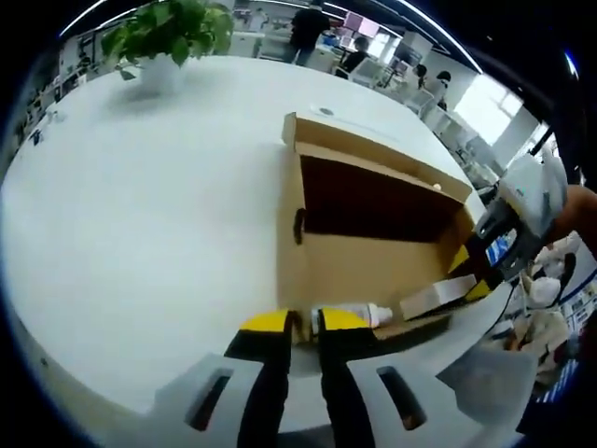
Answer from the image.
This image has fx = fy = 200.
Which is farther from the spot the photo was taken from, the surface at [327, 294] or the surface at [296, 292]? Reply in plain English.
The surface at [327, 294] is further away.
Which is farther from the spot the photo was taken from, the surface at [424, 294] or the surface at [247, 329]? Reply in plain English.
The surface at [424, 294] is further away.
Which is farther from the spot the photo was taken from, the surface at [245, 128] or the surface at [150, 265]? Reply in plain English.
The surface at [245, 128] is further away.
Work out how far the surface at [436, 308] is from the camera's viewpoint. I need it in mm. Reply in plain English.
It's 168 millimetres away.
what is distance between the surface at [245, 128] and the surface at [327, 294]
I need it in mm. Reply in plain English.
Somewhere around 312 millimetres.
